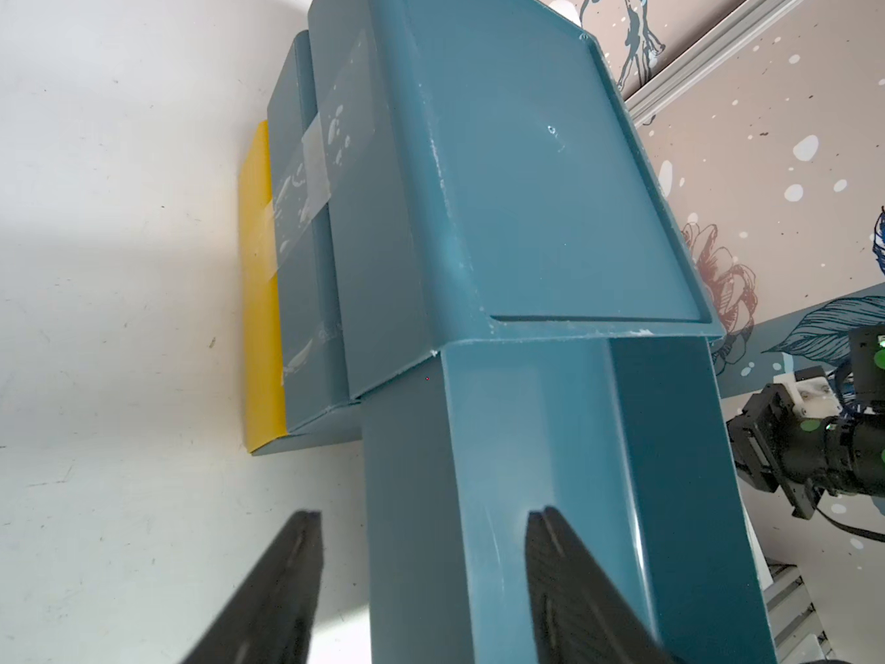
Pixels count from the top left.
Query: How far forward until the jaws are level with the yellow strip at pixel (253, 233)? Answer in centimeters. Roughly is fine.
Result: 22
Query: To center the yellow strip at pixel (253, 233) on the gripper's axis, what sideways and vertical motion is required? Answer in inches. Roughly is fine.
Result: left by 5, down by 1
